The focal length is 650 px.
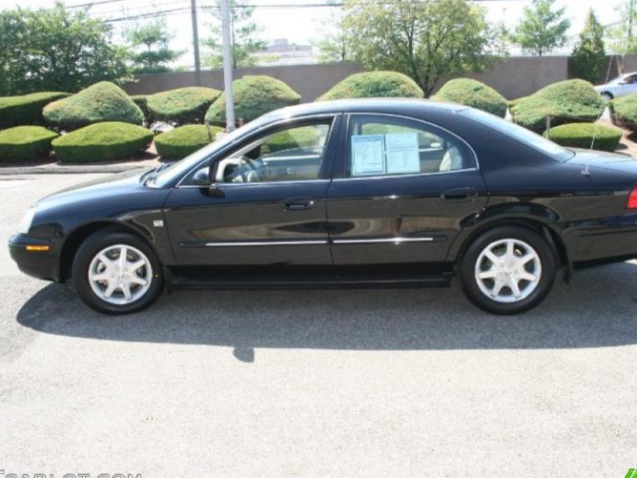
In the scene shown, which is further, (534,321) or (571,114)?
(571,114)

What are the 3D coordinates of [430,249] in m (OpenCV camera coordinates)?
(0.80, 0.07, 4.58)

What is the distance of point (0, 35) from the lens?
26.6m

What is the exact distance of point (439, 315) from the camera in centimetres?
478

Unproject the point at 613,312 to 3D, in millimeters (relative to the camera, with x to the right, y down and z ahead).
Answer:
(2158, 537, 4667)

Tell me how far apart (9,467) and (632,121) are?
14170mm

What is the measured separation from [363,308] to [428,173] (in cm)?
118

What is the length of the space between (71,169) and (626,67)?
112 ft

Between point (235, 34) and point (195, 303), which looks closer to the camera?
point (195, 303)

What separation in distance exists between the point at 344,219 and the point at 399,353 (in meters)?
1.03

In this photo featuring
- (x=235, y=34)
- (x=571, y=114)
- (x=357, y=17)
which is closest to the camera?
(x=571, y=114)

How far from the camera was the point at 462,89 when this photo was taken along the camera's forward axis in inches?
586

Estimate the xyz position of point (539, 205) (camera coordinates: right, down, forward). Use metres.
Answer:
(1.55, -0.23, 4.48)

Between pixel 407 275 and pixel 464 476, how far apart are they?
1929 mm

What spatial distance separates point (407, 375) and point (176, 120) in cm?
1453

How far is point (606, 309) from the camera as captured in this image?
4727mm

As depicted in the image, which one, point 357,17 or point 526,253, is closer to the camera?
point 526,253

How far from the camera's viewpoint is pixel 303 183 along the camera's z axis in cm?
467

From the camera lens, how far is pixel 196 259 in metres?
4.86

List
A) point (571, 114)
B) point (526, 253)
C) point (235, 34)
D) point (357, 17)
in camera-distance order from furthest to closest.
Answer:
1. point (235, 34)
2. point (357, 17)
3. point (571, 114)
4. point (526, 253)

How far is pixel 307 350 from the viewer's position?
4.31 meters

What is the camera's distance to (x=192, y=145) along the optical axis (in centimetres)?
1416

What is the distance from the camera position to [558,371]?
384cm
